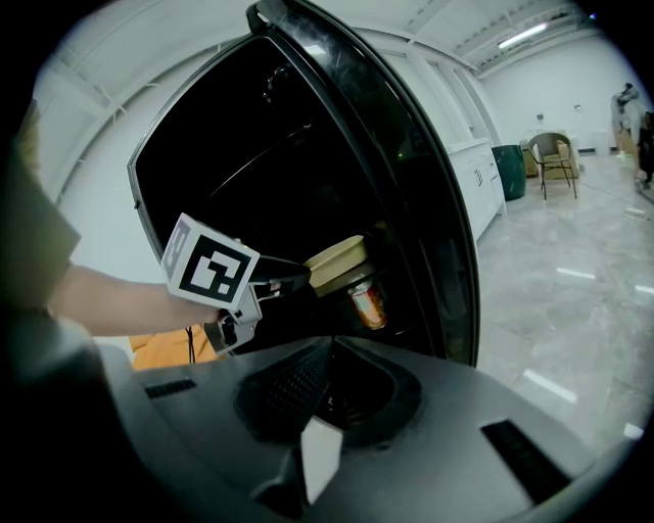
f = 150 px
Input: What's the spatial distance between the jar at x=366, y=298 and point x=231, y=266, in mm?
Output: roughly 242 mm
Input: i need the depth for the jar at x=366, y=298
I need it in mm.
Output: I'd estimate 296 mm.
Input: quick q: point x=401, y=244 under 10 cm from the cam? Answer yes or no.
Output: No
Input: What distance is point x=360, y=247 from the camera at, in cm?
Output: That's 32.5 cm.
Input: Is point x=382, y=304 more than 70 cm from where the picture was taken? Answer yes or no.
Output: No
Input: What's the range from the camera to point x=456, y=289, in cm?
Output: Somewhere near 12.4 cm.
